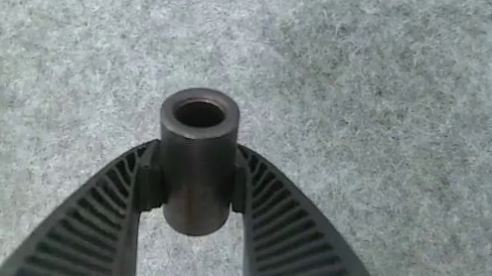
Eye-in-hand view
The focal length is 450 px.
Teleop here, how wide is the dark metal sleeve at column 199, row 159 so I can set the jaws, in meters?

0.020

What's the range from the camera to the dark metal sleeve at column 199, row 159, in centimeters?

11.1

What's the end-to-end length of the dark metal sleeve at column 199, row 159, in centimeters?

4.3

